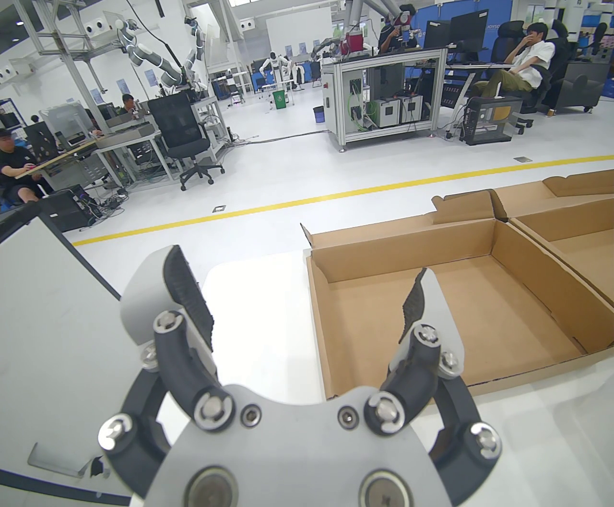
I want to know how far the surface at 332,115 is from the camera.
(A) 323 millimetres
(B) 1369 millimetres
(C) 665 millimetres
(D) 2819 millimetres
(D)

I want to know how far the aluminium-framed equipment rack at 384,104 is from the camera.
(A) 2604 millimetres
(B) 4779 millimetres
(A)

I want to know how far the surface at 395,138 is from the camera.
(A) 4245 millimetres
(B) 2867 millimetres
(B)

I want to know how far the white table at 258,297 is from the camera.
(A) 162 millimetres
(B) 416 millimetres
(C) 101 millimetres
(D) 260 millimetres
(B)

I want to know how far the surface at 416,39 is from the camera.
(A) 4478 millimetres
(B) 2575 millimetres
(B)

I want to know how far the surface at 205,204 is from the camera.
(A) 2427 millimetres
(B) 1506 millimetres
(A)

